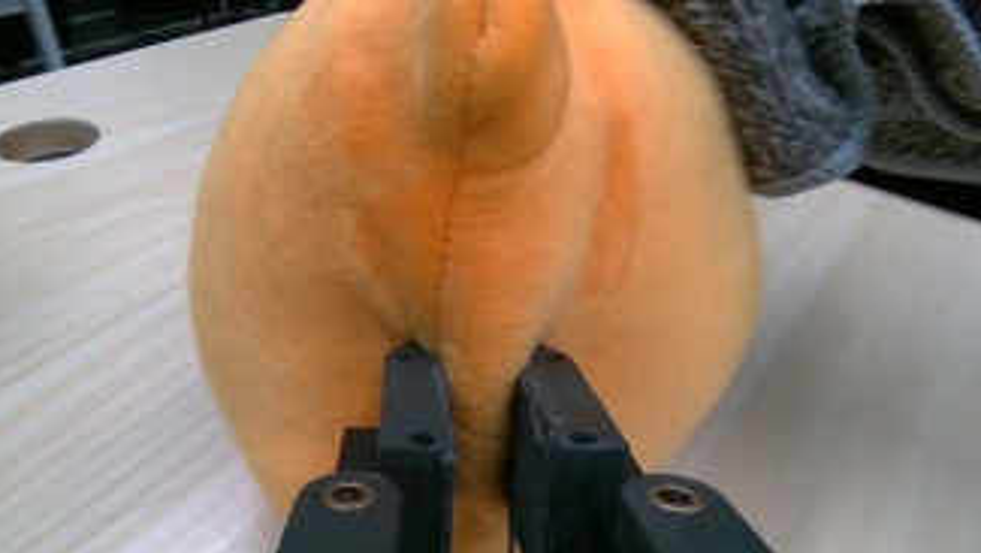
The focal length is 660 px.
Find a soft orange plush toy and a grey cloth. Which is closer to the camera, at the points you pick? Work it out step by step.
Soft orange plush toy: at (472, 194), depth ≈ 10.4 cm
Grey cloth: at (904, 86), depth ≈ 13.7 cm
Comparison: 10.4 < 13.7
Answer: soft orange plush toy
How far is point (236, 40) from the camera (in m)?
0.441
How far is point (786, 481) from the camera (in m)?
0.187
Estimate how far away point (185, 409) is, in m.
0.196
